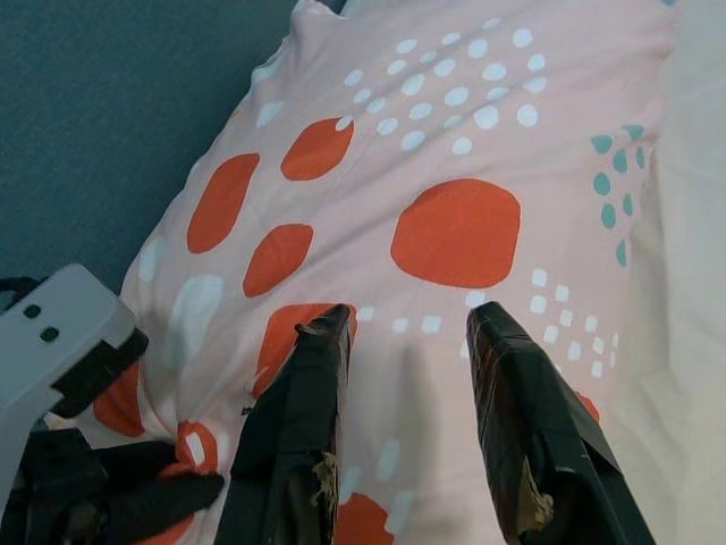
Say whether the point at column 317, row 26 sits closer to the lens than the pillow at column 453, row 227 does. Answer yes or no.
No
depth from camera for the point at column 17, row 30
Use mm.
Roughly 292 mm.
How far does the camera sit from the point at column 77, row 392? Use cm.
That's 15.2 cm.
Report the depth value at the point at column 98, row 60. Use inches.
Somewhere near 13.3 in.
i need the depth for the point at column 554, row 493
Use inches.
Somewhere near 2.6 in.
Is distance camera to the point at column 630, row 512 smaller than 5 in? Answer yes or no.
Yes
